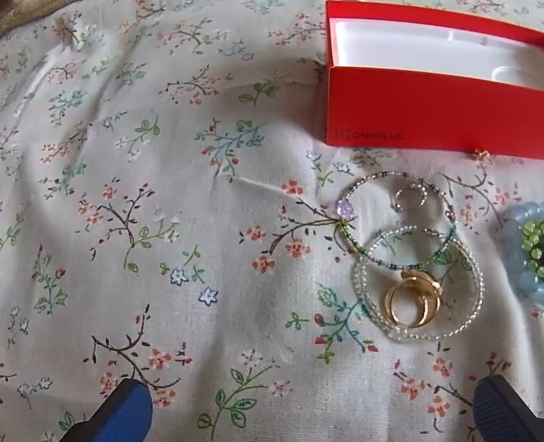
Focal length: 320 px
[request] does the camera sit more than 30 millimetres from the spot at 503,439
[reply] yes
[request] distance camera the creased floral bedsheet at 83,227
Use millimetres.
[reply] 218 millimetres
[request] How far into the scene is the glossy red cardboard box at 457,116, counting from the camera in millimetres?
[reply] 196 millimetres
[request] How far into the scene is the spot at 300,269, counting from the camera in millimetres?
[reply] 182 millimetres
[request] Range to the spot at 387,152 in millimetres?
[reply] 221 millimetres
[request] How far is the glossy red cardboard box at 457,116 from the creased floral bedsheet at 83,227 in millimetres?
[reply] 236 millimetres
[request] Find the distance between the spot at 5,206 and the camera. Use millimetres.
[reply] 257 millimetres
